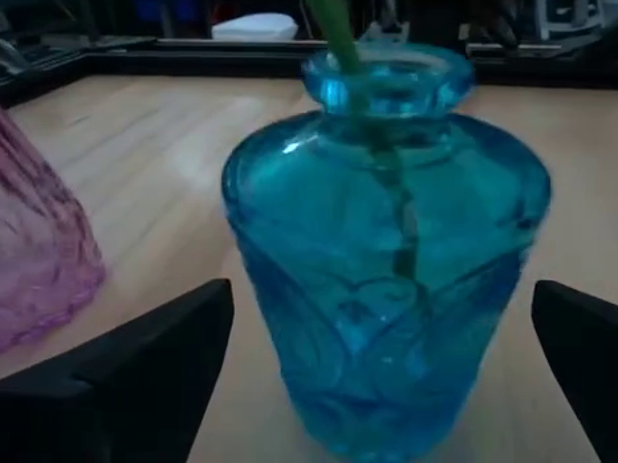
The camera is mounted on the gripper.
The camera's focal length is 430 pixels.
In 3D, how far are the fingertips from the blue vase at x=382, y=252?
4.1 centimetres

